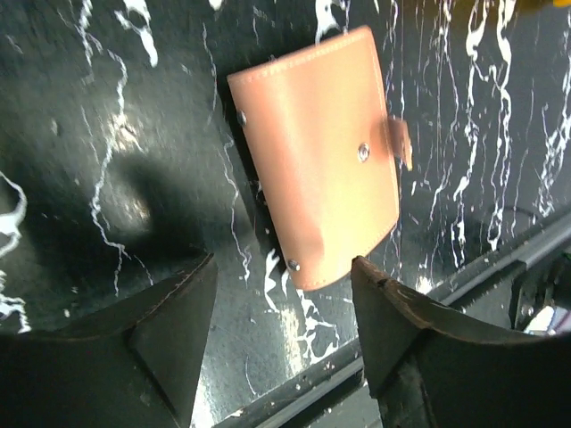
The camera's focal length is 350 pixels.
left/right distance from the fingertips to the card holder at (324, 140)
1.8 cm to the right
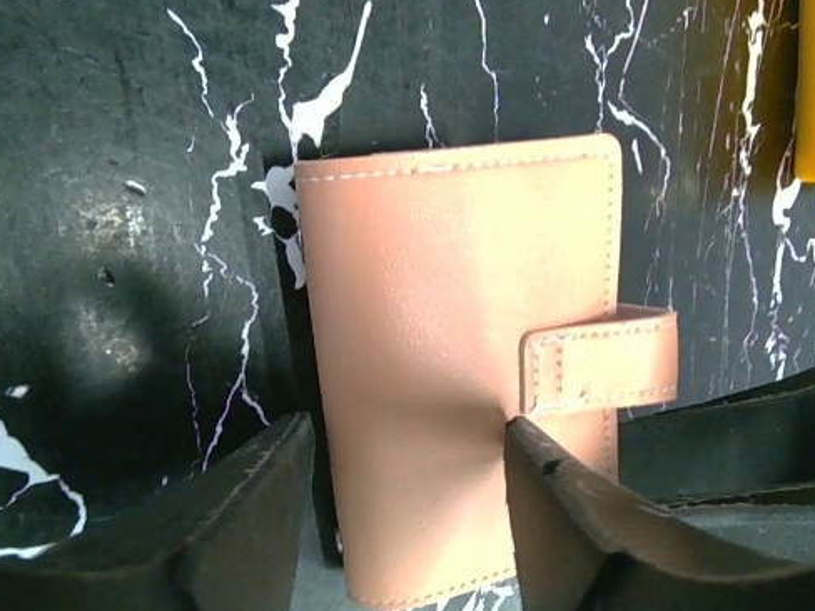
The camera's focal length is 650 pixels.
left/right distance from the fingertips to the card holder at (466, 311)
1.4 cm to the right
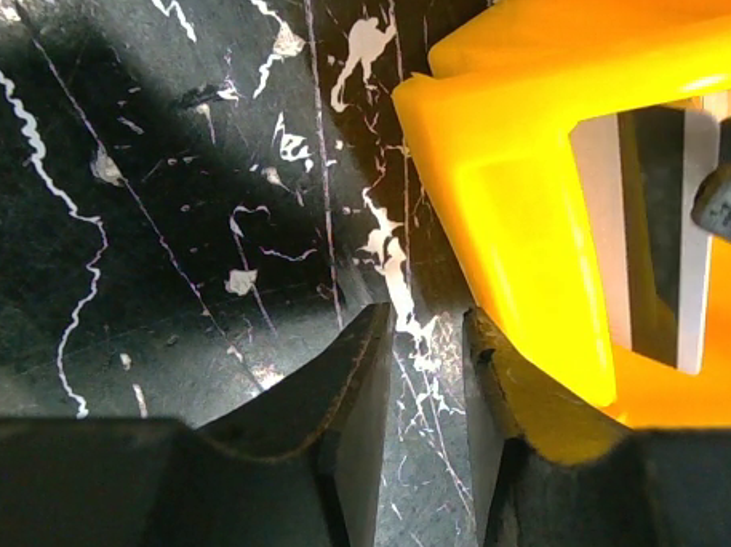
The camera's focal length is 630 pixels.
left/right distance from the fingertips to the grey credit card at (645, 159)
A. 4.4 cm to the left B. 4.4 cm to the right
B
